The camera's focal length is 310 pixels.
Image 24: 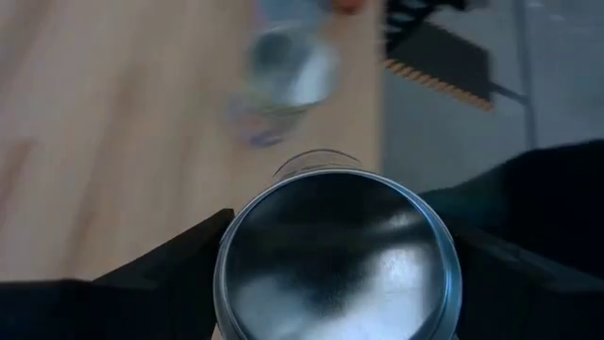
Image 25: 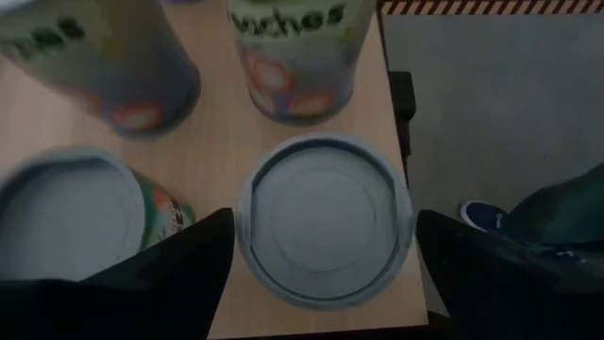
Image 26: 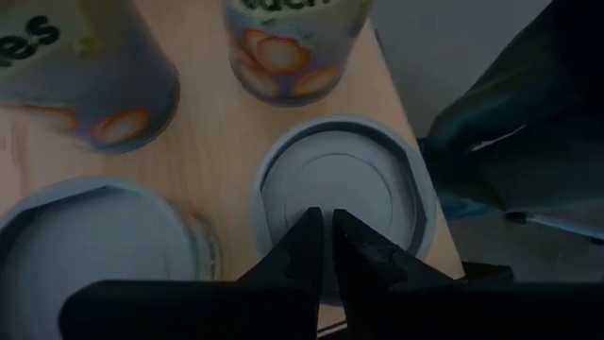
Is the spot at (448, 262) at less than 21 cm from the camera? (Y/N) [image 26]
Y
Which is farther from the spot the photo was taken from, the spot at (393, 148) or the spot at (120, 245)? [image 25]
the spot at (393, 148)
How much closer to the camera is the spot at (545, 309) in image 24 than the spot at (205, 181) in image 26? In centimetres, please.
10.4 cm
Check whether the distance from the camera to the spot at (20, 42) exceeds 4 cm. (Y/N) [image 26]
Y
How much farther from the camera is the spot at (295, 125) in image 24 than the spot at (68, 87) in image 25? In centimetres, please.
20.9 cm
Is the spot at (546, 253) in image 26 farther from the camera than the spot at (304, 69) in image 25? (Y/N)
Y
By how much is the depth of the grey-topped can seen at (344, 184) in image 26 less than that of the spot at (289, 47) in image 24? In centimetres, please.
10.9 cm
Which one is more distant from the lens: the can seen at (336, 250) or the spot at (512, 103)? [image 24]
the spot at (512, 103)
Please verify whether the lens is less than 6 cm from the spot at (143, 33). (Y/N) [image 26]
N
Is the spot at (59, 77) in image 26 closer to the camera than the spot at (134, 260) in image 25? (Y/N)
N
